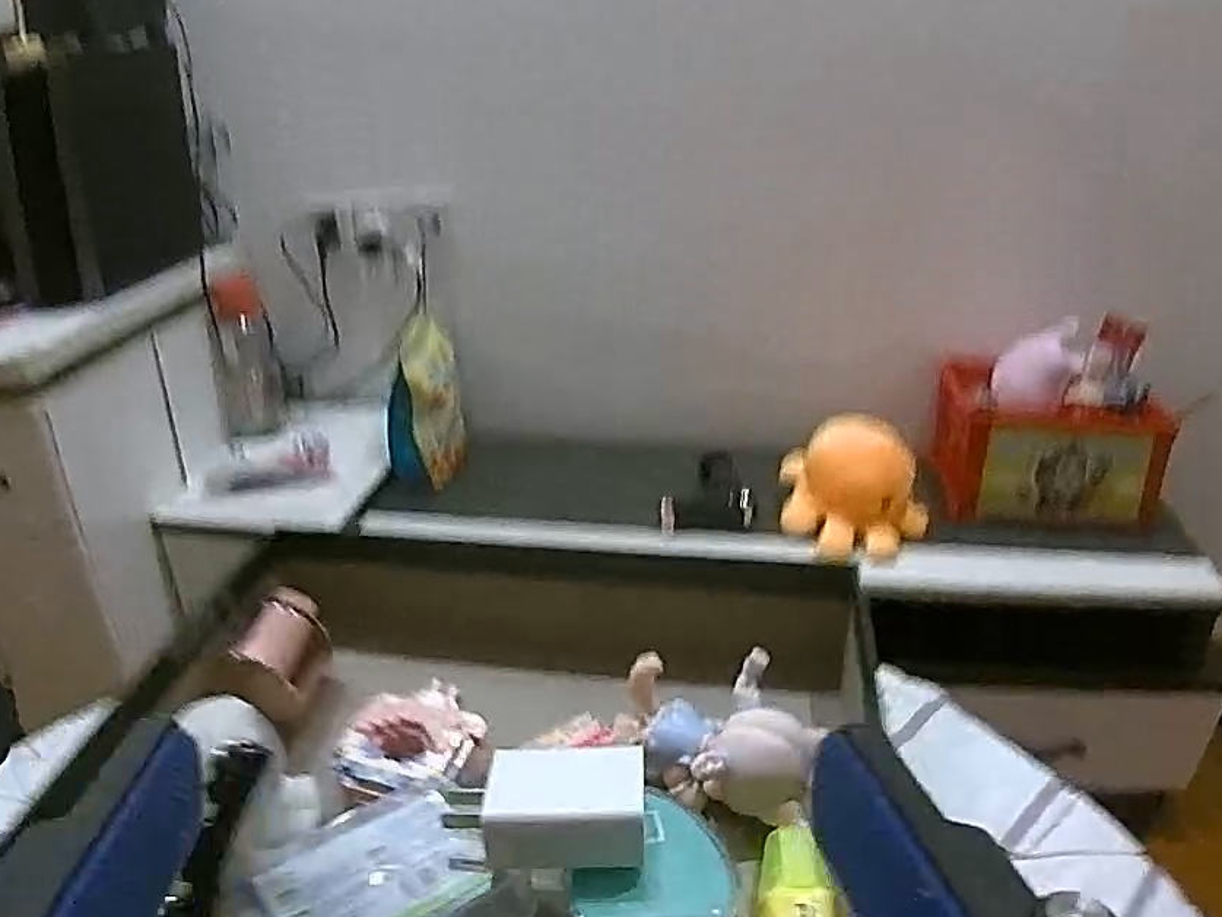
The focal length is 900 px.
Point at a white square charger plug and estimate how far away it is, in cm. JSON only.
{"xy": [568, 808], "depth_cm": 25.6}
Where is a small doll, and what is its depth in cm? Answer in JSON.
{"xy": [726, 739], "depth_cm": 30.5}
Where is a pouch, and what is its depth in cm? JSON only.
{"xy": [375, 878], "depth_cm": 26.6}
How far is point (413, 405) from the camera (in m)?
1.241
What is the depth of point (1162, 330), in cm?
108.1
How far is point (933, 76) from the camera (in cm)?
103.7
